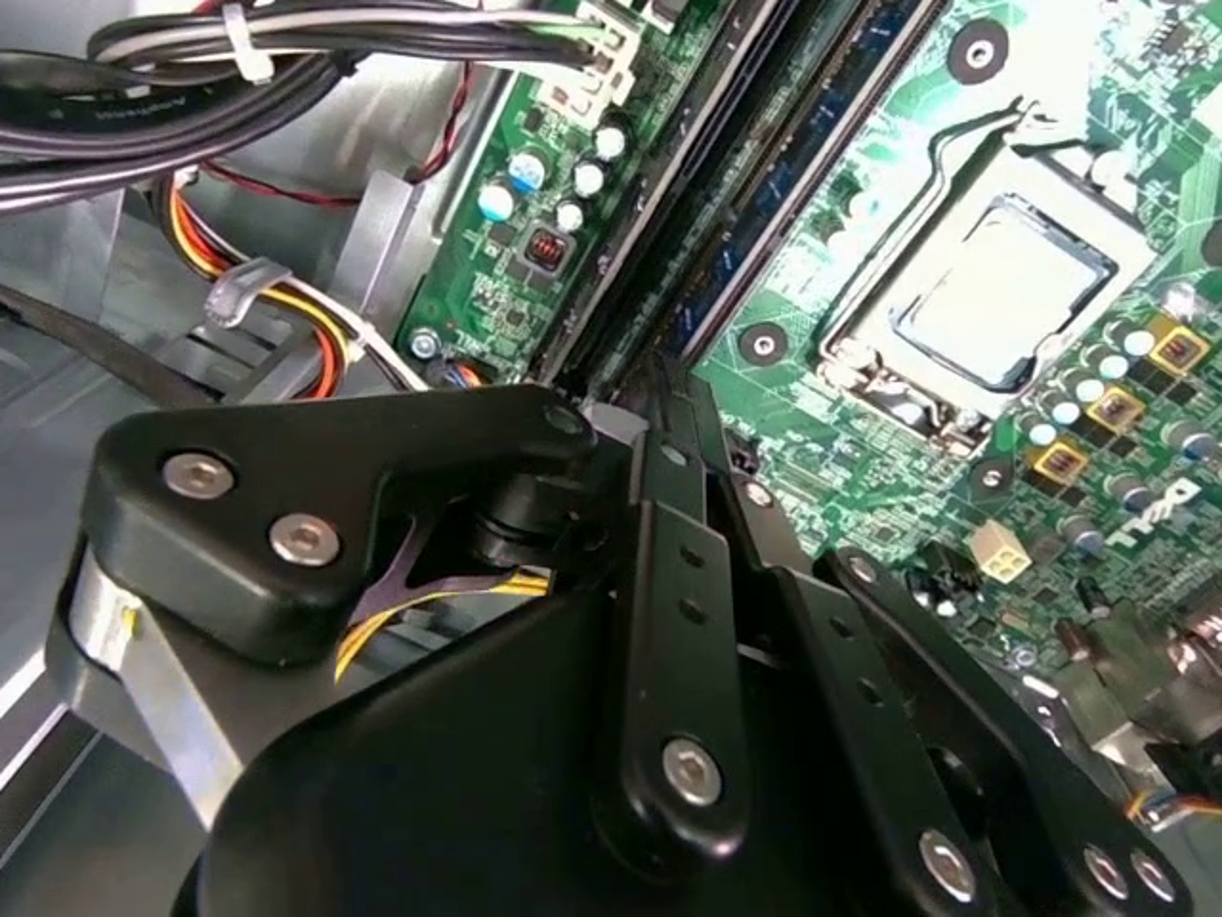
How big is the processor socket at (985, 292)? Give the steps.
Real span ≈ 7.2 cm
Edge pixels: (905, 424), (1075, 148)
Apparent span = sqrt((1075 - 905)^2 + (424 - 148)^2) = 324 px
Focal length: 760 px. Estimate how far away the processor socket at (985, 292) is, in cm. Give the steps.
Distance from the camera = focal length * real span / apparent span = 760 * 7.2 / 324 = 16.9 cm
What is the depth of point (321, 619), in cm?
7.1
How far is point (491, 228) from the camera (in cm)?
17.7
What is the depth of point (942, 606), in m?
0.217
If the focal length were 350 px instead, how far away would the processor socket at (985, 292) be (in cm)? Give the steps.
Distance from the camera = focal length * real span / apparent span = 350 * 7.2 / 324 = 7.8 cm
